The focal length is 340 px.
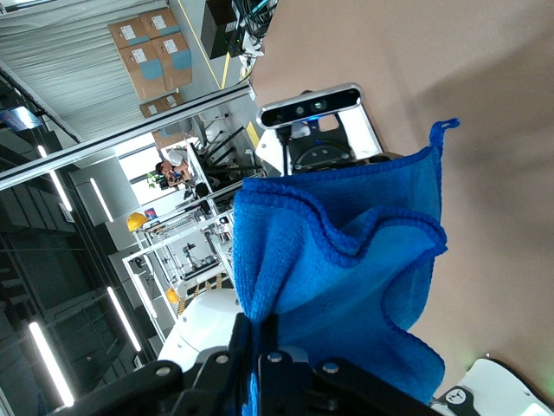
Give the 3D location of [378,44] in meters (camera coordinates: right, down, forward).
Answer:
(0.183, -0.302, 0.611)

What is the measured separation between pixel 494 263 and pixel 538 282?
0.07 metres

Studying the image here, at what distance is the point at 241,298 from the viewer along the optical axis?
150 millimetres

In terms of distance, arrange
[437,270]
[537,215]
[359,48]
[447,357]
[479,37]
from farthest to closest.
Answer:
[447,357] → [437,270] → [359,48] → [537,215] → [479,37]

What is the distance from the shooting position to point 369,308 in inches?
6.46

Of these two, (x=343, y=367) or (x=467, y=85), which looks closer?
(x=343, y=367)

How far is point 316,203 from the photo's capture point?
144mm

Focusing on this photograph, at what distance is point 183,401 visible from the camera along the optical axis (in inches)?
3.49

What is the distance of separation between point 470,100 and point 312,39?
0.44 metres

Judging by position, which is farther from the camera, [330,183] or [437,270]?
[437,270]

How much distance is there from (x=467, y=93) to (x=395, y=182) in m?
0.43

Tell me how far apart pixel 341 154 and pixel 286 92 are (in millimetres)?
758

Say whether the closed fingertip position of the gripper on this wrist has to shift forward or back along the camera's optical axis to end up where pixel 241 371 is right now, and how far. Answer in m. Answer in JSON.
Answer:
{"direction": "back", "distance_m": 0.044}

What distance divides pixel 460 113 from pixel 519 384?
1.674ft

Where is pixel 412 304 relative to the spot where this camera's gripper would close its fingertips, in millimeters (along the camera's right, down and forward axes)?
(81, -9, 12)

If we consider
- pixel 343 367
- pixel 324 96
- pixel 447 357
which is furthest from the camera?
pixel 447 357

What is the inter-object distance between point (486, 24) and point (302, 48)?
0.50m

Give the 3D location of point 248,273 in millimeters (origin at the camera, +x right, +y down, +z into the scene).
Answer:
(-13, 28, 149)

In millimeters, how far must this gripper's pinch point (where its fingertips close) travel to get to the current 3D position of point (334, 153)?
229

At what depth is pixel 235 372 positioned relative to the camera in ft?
0.36

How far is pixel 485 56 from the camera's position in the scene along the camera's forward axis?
44.5 cm

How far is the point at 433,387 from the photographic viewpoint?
16.6 centimetres

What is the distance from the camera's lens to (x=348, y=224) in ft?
0.50

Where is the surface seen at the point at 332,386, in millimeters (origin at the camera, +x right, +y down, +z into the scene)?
(16, 54, 102)

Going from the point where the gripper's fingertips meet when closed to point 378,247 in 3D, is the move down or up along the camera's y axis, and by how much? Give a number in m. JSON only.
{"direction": "up", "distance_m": 0.042}

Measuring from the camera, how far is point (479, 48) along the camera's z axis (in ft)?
1.47

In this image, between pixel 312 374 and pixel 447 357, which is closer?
pixel 312 374
